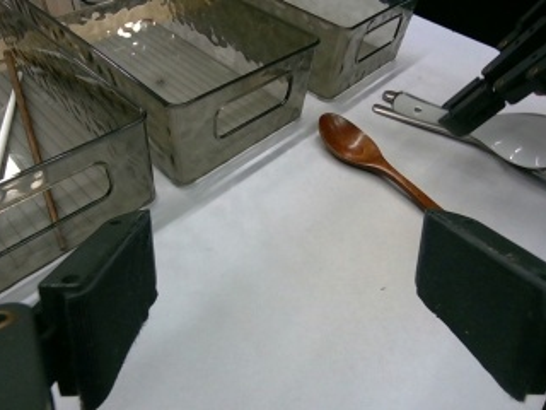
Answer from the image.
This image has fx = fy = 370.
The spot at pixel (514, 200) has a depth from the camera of 12.7 inches.
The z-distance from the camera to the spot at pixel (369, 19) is 13.6 inches.
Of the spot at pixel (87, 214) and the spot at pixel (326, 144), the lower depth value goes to the spot at pixel (87, 214).
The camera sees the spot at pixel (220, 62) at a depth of 16.0 inches.
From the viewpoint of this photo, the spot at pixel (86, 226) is 9.2 inches away.
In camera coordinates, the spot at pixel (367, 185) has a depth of 12.3 inches.
